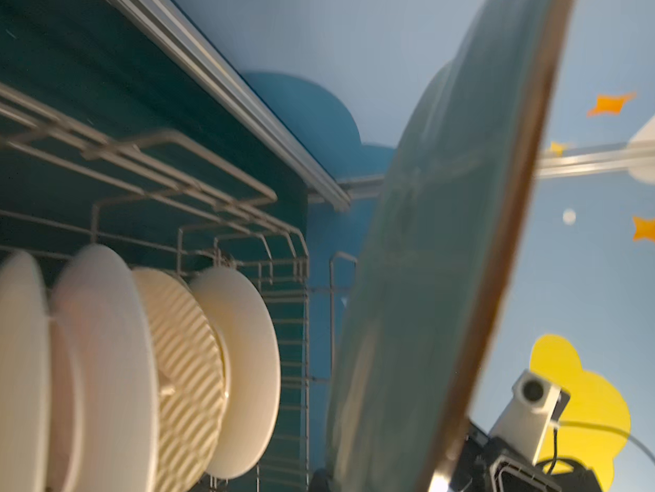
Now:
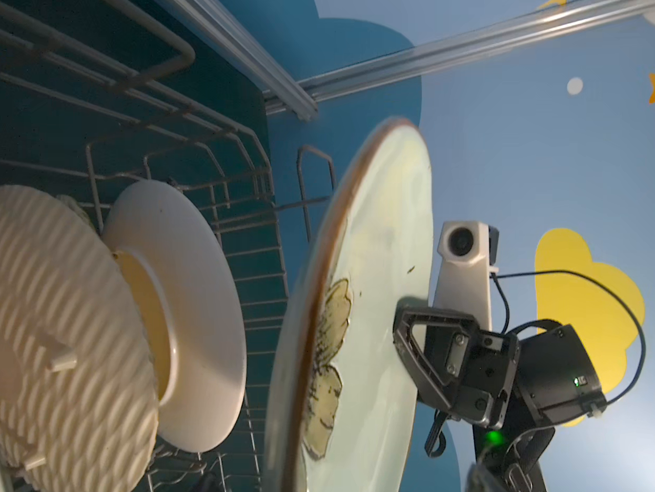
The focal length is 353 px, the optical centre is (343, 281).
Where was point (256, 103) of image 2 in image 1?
[302, 200]
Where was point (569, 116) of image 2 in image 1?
[564, 240]
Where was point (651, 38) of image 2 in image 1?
[633, 188]
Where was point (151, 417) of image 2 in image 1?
[213, 436]
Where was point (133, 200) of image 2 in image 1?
[215, 281]
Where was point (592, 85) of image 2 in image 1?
[583, 219]
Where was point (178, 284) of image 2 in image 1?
[238, 345]
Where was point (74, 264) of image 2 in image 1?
[185, 326]
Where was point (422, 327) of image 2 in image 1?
moved
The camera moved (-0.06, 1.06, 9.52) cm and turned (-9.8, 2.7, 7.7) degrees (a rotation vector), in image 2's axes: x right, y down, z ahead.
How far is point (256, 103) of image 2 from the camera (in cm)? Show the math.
In image 1: (302, 200)
Lens distortion: small, but non-square pixels can throw off triangulation
Depth ≈ 69.1 cm
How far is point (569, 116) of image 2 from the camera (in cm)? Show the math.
In image 1: (564, 240)
Lens distortion: small, but non-square pixels can throw off triangulation
Depth ≈ 63.4 cm
